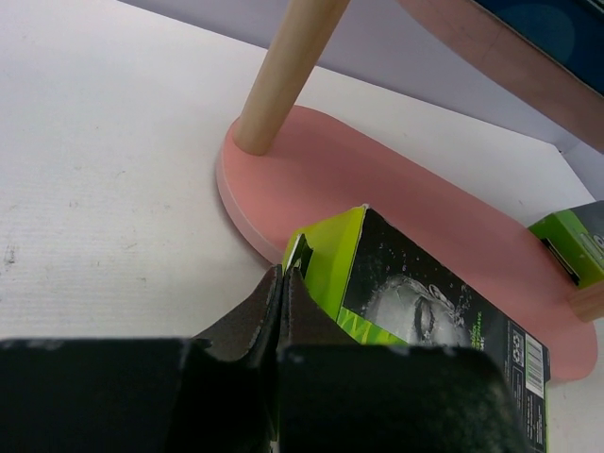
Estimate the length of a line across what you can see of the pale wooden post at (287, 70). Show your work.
Actual size: about 2.8 cm
Opposite edges: (265, 58), (306, 81)
Size in the image = sqrt((306 - 265)^2 + (81 - 58)^2) = 47 px
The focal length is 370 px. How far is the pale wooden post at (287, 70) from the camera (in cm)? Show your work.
Depth = focal length * actual size / size in the image = 370 * 2.8 / 47 = 22.0 cm
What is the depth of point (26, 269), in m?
0.20
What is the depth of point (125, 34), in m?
0.33
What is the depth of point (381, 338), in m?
0.15
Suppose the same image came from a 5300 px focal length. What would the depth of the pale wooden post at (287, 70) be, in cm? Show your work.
Depth = focal length * actual size / size in the image = 5300 * 2.8 / 47 = 315.7 cm
